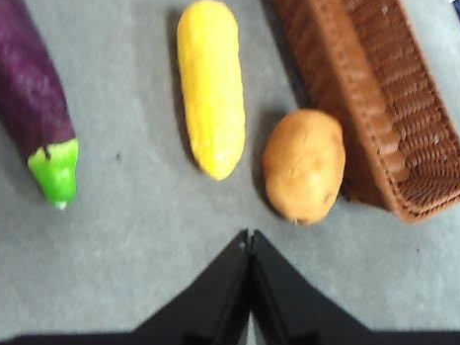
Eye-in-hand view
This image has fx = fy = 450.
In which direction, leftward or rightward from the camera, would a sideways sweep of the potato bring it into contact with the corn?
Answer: leftward
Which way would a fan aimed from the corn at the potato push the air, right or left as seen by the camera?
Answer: right
